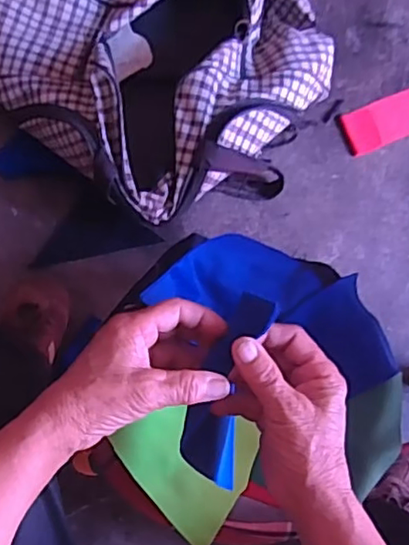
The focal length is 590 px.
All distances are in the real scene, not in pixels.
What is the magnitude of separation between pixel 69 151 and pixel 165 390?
52.9cm

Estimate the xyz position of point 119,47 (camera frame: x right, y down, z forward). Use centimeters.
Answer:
(-12.6, -30.4, 91.8)

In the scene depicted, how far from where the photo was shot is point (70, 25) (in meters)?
0.879

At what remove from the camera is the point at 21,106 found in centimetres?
84.2

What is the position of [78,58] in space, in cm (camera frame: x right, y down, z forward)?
(-17.4, -27.4, 85.8)

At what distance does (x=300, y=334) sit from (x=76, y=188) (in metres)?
0.538

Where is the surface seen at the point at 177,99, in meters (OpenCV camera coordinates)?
(-0.040, -0.213, 0.836)

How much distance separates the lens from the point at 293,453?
1.175 ft

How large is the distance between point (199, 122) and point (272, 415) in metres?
0.539

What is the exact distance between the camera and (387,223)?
94.2 centimetres

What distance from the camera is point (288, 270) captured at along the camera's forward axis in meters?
0.575

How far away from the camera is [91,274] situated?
84.0cm

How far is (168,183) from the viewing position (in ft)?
2.688

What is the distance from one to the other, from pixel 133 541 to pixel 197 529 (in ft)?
0.978

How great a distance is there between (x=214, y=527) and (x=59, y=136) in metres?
0.541

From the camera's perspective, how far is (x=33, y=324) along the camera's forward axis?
73.7cm

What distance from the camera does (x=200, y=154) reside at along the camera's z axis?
31.85 inches
